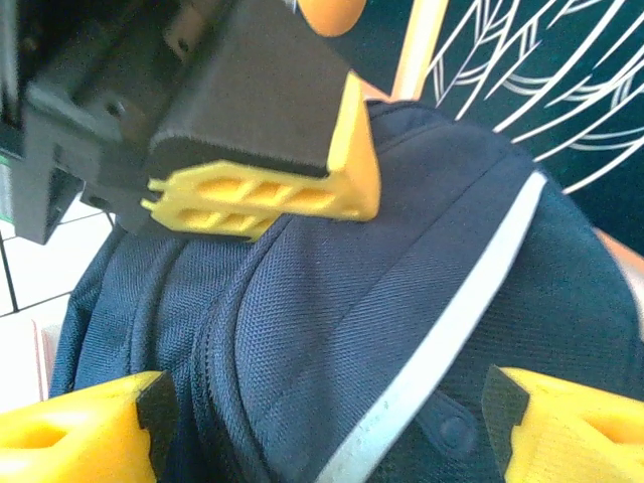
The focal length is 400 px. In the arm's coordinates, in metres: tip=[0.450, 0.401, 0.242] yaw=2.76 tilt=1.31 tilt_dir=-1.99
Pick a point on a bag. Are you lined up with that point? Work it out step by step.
Bag: pixel (307, 341)
Going straight down, the gripper lands at: (330, 392)
Offset right in the image: about -0.005 m
Offset up in the image: about 0.011 m
Image right, in the arm's axes = (cos(yaw), sin(yaw)) = (cos(2.76), sin(2.76)) = (-0.928, 0.372)
Image up, in the arm's axes = (-sin(yaw), cos(yaw)) = (-0.372, -0.928)
Move = offset right * image right + offset up * image up = -0.005 * (-0.928, 0.372) + 0.011 * (-0.372, -0.928) = (0.001, -0.012) m
New position = tip + move = (0.450, 0.401) + (0.001, -0.012) = (0.451, 0.389) m
Length of the move = sqrt(0.001^2 + (-0.012)^2) = 0.012 m
Lined up (within 0.02 m)? 0.012 < 0.02, so yes
